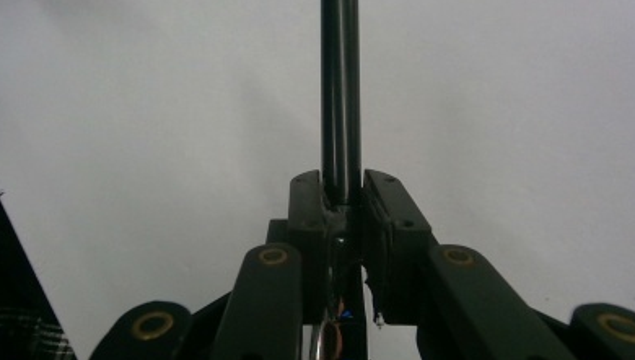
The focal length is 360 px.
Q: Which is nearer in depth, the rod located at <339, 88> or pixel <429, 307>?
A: Pixel <429, 307>.
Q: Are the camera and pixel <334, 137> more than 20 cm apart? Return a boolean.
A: False
